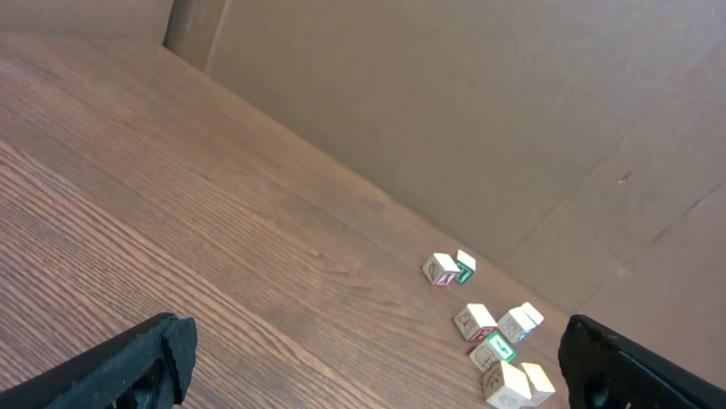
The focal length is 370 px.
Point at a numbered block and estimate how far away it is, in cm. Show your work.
Pixel: (442, 270)
Edges: (430, 258), (451, 279)
Size in the image = √((451 - 430)² + (279 - 258)²) = 30 px
Physical size ≈ 3.7 cm
Depth = focal length · physical size / size in the image = 370 · 3.7 / 30 = 45.6 cm
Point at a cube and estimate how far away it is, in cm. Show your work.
Pixel: (474, 322)
Edges: (462, 332), (488, 313)
Size in the image = √((488 - 462)² + (332 - 313)²) = 32 px
Physical size ≈ 3.8 cm
Depth = focal length · physical size / size in the image = 370 · 3.8 / 32 = 43.9 cm
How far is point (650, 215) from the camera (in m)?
0.539
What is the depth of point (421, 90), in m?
0.584
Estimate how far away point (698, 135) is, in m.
0.490
